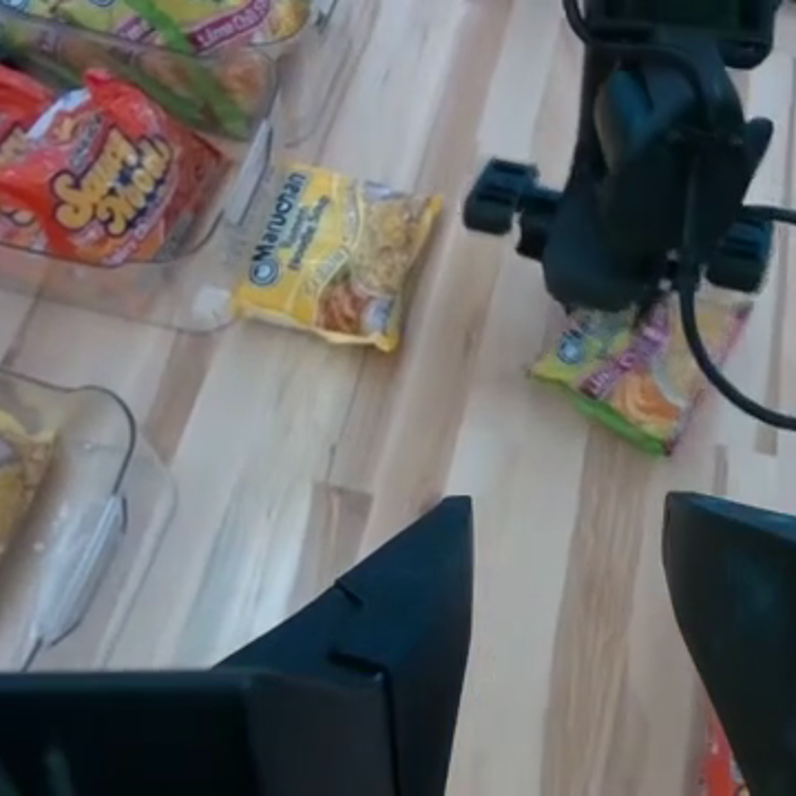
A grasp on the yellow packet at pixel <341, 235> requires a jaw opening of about 11.3 centimetres.
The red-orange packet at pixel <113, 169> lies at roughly 43.5 centimetres from the camera.
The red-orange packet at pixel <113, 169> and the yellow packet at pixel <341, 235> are 14.2 centimetres apart.
